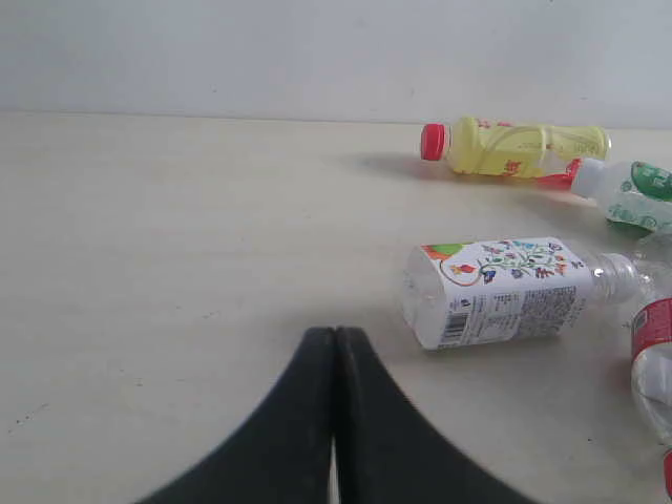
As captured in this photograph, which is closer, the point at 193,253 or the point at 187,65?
the point at 193,253

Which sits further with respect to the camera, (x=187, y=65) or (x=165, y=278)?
(x=187, y=65)

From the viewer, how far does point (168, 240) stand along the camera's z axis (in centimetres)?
44.1

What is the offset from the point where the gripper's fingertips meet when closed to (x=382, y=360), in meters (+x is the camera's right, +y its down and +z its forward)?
(0.031, 0.058, 0.232)

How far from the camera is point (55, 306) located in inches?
14.49

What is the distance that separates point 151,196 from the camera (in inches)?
19.58

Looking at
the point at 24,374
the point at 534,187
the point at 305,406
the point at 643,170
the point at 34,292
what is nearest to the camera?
the point at 305,406

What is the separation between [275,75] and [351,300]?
369 mm

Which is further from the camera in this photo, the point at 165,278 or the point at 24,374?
the point at 165,278

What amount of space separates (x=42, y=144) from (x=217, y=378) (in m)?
0.393

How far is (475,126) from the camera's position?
0.559m

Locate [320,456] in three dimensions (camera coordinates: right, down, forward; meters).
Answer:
(-0.002, 0.031, 0.071)

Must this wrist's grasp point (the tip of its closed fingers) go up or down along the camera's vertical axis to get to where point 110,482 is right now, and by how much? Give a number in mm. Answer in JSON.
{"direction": "down", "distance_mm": 99}

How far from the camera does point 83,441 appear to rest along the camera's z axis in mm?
286

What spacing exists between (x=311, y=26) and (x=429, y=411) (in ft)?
1.567

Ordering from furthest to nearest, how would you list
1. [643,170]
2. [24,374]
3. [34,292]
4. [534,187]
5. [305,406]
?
1. [534,187]
2. [643,170]
3. [34,292]
4. [24,374]
5. [305,406]

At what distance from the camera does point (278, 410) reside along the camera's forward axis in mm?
81

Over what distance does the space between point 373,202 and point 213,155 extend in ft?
0.625

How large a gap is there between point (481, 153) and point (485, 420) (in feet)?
1.038

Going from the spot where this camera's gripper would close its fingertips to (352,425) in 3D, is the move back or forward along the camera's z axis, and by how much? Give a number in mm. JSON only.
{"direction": "back", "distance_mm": 40}

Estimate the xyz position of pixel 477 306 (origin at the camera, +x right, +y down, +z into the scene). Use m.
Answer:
(0.092, 0.050, 0.332)

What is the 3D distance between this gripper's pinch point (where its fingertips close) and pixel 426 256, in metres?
0.236

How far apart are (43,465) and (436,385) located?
9.02 inches

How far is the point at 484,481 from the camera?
0.064 m

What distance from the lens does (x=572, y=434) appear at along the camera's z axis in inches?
12.48

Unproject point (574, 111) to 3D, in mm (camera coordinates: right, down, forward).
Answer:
(336, -163, 727)

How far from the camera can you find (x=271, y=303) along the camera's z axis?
15.23 inches
